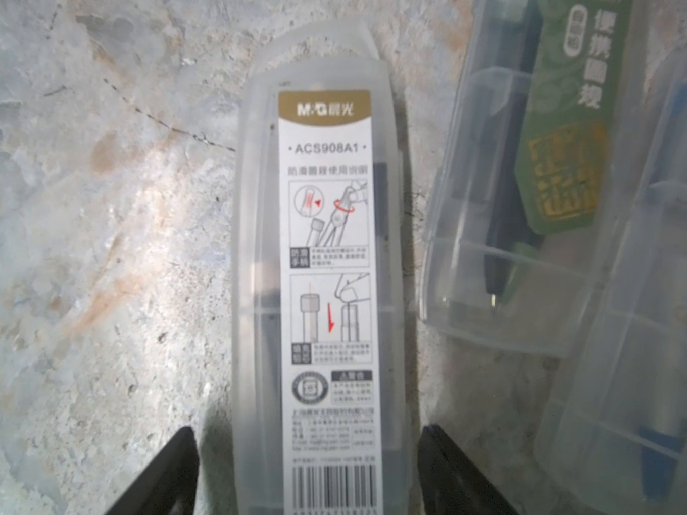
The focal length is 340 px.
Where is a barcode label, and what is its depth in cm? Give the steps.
Position in the image: (333, 486)
Endpoints: (292, 488), (376, 486)
Span in the image = sqrt((376 - 292)^2 + (488 - 486)^2) = 84 px
Real span ≈ 2.2 cm
Depth = focal length * real span / span in the image = 340 * 2.2 / 84 = 8.9 cm
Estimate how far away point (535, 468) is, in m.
0.102
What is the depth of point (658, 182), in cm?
10.4
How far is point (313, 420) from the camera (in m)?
0.087
